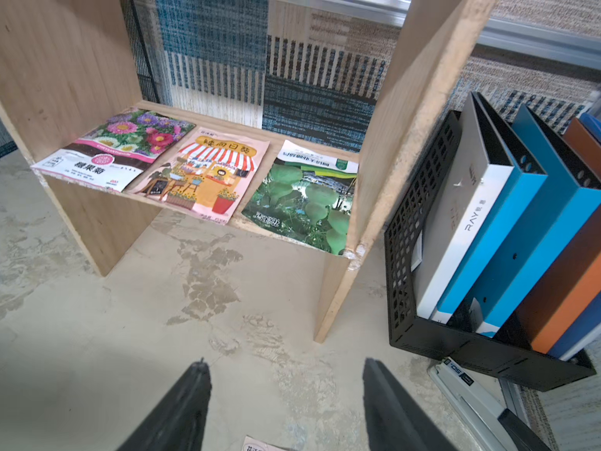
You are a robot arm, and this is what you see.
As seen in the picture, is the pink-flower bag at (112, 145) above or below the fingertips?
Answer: Above.
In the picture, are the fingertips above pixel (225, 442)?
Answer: Yep.
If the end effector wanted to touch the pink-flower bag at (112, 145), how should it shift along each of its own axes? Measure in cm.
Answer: Left 23.2 cm, up 2.7 cm, forward 28.7 cm.
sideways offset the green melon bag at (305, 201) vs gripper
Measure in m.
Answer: Right 0.020 m.
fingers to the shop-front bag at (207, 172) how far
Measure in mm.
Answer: Around 276 mm.
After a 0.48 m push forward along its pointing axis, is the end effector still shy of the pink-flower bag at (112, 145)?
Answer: Nope.
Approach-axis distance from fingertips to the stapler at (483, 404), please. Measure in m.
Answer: Around 0.162 m.
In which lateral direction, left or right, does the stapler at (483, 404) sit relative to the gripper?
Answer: Right.
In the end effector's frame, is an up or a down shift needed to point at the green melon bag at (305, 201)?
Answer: Down.
